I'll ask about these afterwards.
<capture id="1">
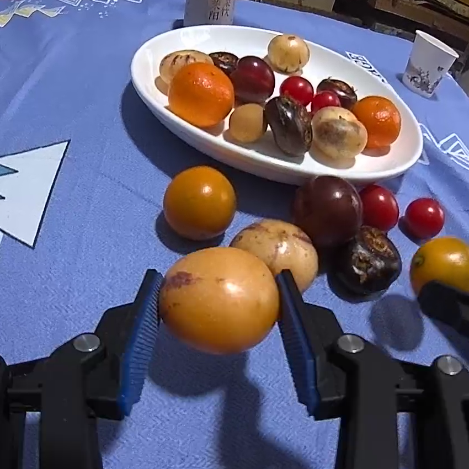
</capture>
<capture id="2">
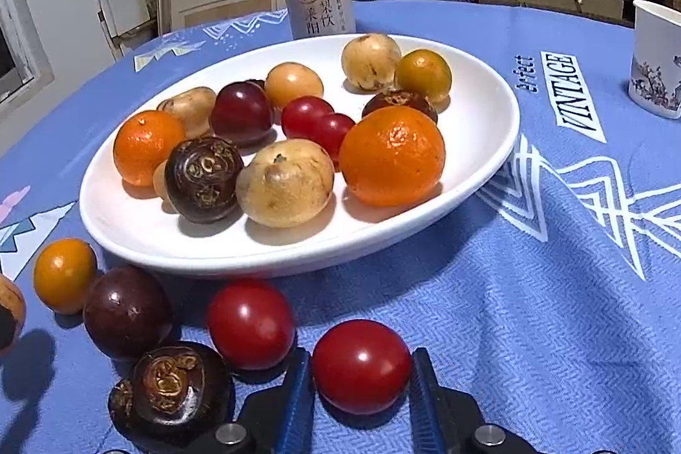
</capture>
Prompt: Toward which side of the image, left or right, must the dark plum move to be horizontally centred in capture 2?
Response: right

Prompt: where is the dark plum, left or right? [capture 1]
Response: right

